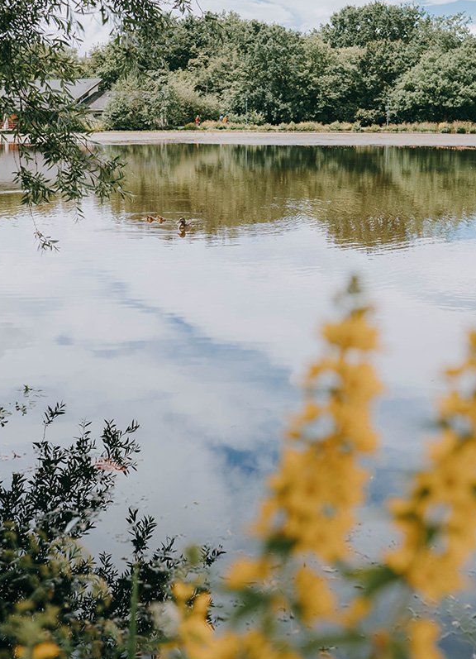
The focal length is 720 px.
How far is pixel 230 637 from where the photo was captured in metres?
1.53

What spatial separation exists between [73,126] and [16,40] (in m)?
1.22

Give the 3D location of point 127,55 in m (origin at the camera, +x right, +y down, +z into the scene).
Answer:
(-1.43, -3.54, 9.29)

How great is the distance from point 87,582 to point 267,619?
4750 mm

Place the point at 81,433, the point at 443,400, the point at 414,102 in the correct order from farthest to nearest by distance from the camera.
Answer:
the point at 414,102 → the point at 81,433 → the point at 443,400

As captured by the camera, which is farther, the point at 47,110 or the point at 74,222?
the point at 74,222

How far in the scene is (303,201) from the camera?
26.6 metres

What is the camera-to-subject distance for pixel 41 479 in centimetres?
729

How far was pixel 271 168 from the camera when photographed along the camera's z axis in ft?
126

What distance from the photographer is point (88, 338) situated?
1186 cm

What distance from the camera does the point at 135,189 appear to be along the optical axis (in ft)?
98.1

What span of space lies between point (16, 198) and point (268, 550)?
28.3m

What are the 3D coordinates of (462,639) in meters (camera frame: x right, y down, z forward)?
(1.68, 2.33, 5.39)

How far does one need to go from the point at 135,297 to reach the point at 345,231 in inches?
338

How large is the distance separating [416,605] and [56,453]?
4113 millimetres

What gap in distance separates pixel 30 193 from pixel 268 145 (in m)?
48.3

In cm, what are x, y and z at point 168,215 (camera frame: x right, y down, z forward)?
(-236, -385, 2416)

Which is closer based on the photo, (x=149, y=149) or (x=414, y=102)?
(x=149, y=149)

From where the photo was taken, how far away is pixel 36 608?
5.49 metres

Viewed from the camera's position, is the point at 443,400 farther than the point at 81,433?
No

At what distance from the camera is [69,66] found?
9.00 metres

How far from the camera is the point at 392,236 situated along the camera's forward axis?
20291 millimetres

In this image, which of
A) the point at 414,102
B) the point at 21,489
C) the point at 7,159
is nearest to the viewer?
the point at 21,489
